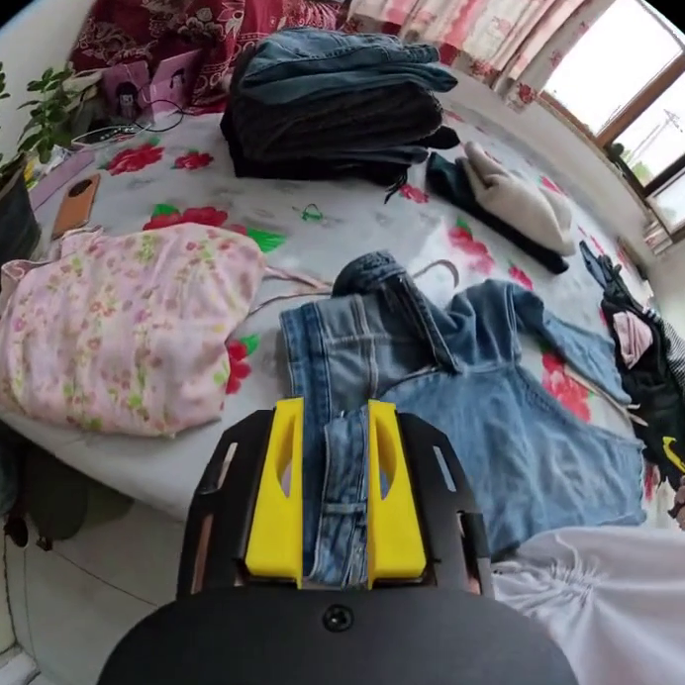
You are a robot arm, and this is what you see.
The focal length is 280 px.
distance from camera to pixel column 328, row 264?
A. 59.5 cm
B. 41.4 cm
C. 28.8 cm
B. 41.4 cm
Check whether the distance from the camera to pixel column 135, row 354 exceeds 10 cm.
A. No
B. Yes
B. Yes
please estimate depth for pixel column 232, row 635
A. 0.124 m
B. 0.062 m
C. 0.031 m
C. 0.031 m
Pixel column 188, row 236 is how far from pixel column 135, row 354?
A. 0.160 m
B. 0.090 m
A. 0.160 m
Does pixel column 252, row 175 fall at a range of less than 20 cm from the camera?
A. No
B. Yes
A. No
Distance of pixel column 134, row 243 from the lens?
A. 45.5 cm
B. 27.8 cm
B. 27.8 cm
